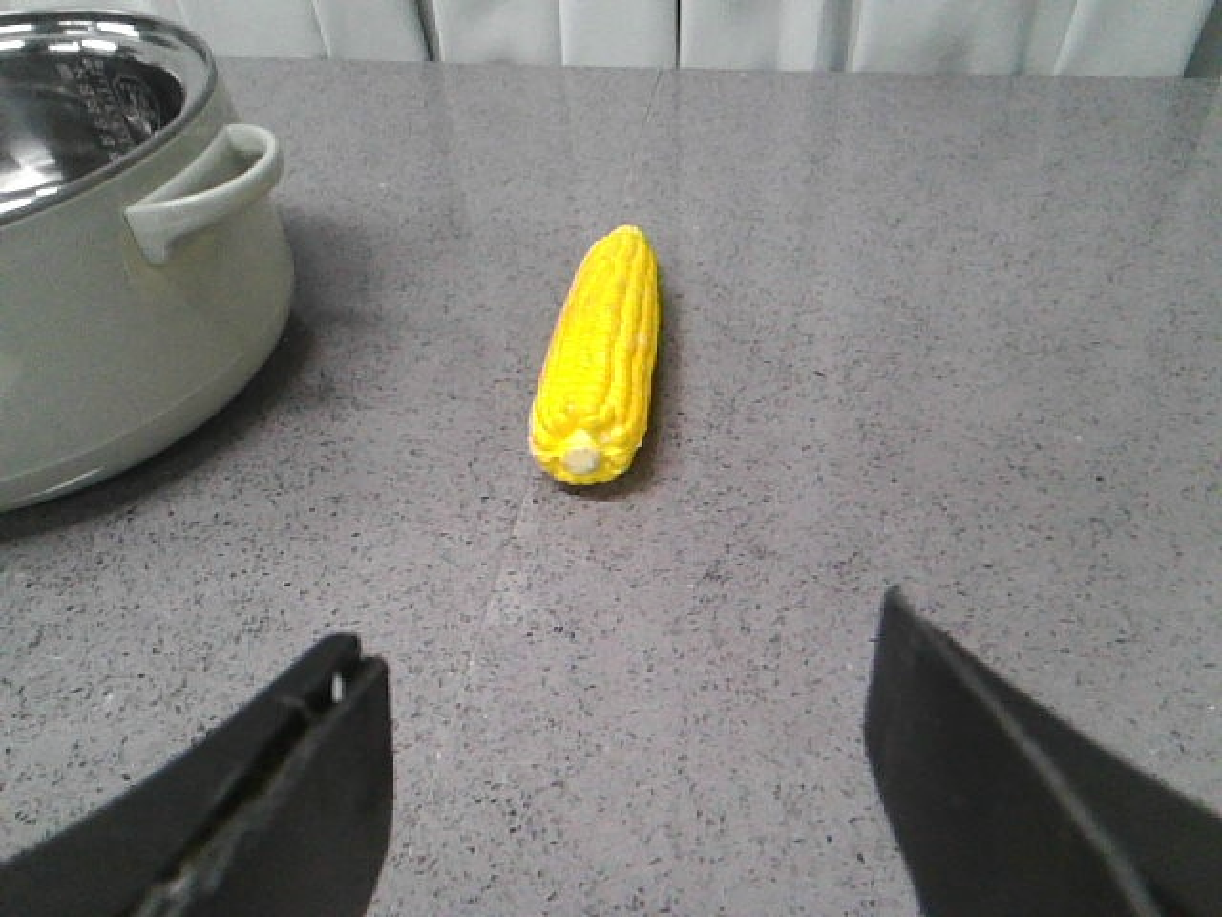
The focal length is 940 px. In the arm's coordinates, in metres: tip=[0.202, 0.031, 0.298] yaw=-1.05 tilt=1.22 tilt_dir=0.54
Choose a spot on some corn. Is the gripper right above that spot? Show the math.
Corn: pixel (596, 381)
Going straight down, the gripper lands: below the picture
Offset right in the picture ≈ -0.016 m
Offset up in the picture ≈ 0.237 m
Picture right, in the arm's axes = (cos(yaw), sin(yaw)) = (cos(-1.05), sin(-1.05)) = (0.498, -0.867)
Picture up, in the arm's axes = (-sin(yaw), cos(yaw)) = (0.867, 0.498)
Move = offset right × picture right + offset up × picture up = -0.016 × (0.498, -0.867) + 0.237 × (0.867, 0.498) = (0.198, 0.132) m
New position = tip + move = (0.202, 0.031) + (0.198, 0.132) = (0.400, 0.163) m
Distance to move = √(0.198² + 0.132²) = 0.238 m
Lined up (within 0.02 m)? 0.238 ≥ 0.02, so no
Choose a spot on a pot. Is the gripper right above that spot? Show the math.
Pot: pixel (146, 258)
Going straight down, the gripper lands: below the picture
Offset right in the picture ≈ -0.184 m
Offset up in the picture ≈ 0.253 m
Picture right, in the arm's axes = (cos(yaw), sin(yaw)) = (cos(-1.05), sin(-1.05)) = (0.498, -0.867)
Picture up, in the arm's axes = (-sin(yaw), cos(yaw)) = (0.867, 0.498)
Move = offset right × picture right + offset up × picture up = -0.184 × (0.498, -0.867) + 0.253 × (0.867, 0.498) = (0.128, 0.286) m
New position = tip + move = (0.202, 0.031) + (0.128, 0.286) = (0.330, 0.317) m
Distance to move = √(0.128² + 0.286²) = 0.313 m
Lined up (within 0.02 m)? 0.313 ≥ 0.02, so no
